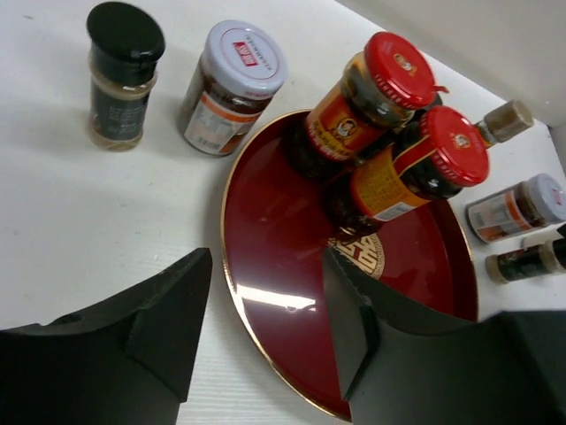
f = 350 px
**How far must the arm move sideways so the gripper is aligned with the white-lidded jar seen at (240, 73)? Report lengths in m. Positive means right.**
-0.019

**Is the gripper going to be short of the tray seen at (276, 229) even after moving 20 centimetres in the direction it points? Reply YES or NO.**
NO.

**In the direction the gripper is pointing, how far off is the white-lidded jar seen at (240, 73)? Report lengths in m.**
0.141

